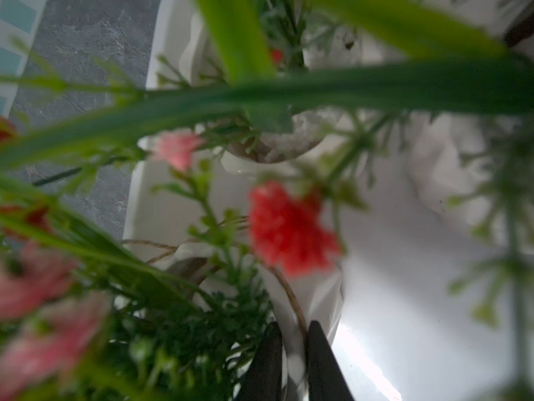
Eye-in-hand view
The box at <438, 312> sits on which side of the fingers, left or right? right
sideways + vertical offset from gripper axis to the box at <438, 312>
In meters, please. right: 0.086 meters / down: 0.030 meters
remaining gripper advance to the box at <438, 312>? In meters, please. about 0.040 meters
